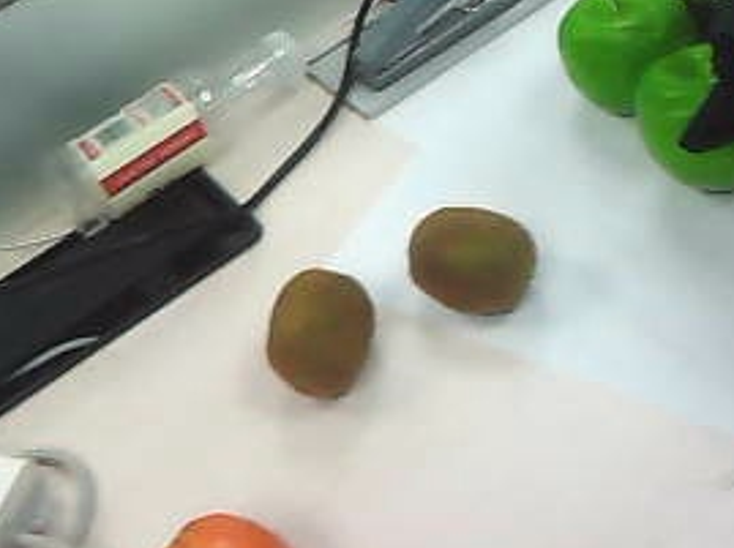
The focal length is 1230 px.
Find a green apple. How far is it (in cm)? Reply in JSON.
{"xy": [628, 23], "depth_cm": 74.2}
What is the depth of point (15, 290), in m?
0.849
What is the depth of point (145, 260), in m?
0.818
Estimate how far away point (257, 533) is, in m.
0.577
